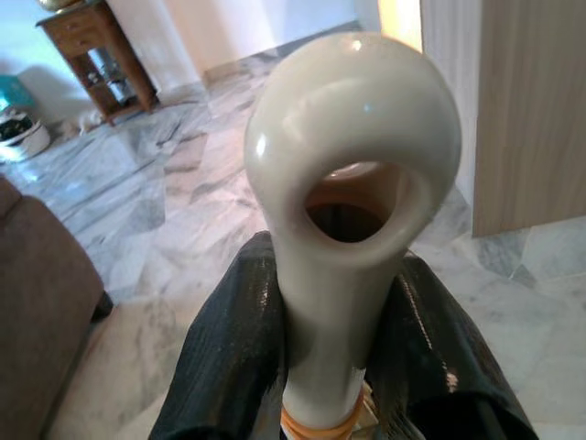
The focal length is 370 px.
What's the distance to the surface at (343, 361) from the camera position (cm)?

Roughly 8 cm.

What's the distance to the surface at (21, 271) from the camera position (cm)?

Roughly 87 cm.

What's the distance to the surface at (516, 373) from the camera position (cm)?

Roughly 77 cm.

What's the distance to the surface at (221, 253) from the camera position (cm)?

Roughly 127 cm.

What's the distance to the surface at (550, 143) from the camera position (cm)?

Roughly 84 cm.

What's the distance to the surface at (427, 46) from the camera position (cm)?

Roughly 104 cm.

